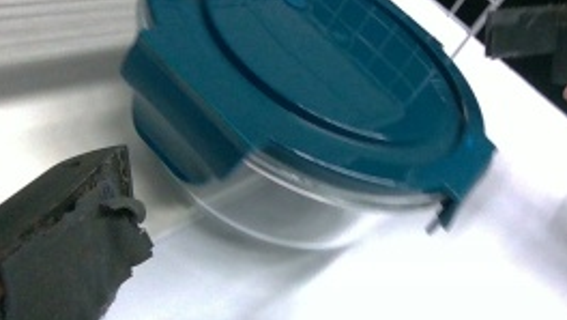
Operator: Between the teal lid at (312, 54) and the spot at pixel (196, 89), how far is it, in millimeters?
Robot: 60 mm
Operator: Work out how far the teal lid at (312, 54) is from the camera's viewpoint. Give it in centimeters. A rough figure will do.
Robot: 19 cm
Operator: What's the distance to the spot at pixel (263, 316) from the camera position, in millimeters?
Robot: 190 mm
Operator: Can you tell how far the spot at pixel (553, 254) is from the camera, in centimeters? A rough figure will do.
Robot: 30 cm
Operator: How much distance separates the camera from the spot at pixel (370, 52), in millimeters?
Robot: 206 mm
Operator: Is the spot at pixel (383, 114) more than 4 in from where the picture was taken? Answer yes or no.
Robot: Yes
